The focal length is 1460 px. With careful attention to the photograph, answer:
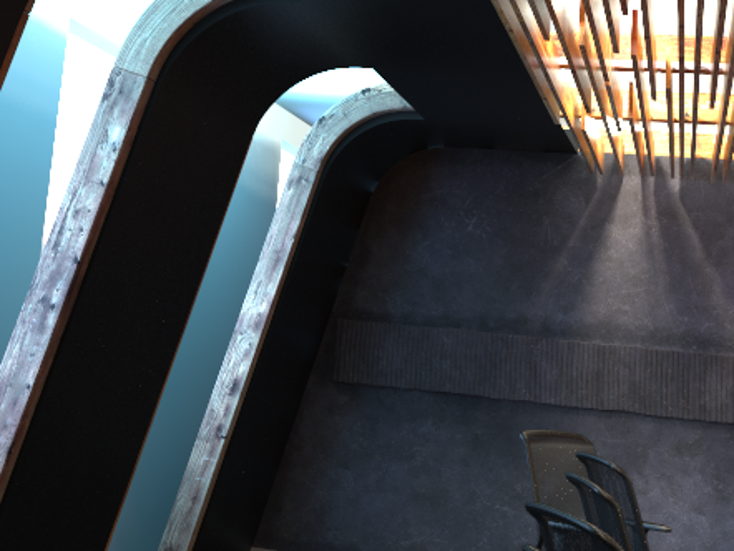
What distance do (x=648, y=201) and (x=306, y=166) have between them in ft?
8.83

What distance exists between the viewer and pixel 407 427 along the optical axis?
11.1 meters

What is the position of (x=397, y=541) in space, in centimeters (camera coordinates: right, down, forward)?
(19, 183, 1108)

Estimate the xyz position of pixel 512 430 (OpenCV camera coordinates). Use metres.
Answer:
(1.01, 1.05, 10.96)

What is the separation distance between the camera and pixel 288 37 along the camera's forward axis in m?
7.09

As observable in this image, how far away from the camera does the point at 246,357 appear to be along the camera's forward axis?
9666 millimetres

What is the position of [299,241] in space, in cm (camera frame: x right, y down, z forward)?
(-44, -22, 975)

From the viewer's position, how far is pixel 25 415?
21.2 feet

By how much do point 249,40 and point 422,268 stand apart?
14.6ft

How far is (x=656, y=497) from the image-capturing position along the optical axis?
1075cm

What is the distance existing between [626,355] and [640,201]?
1083 mm

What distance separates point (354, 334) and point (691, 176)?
106 inches

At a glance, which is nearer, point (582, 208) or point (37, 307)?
point (37, 307)

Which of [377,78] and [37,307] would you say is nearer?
[37,307]

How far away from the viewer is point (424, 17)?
652 centimetres

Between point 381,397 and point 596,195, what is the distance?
7.08 feet

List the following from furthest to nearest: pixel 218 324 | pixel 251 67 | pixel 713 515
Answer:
pixel 218 324 > pixel 713 515 > pixel 251 67

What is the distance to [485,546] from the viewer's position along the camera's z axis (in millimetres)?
10960

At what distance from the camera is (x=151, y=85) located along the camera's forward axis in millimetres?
6490

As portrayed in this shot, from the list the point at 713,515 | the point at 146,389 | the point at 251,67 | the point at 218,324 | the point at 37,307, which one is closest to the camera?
the point at 37,307

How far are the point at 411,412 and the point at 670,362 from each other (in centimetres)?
186

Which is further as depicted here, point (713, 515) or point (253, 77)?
point (713, 515)

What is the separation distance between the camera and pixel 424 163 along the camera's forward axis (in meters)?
11.2
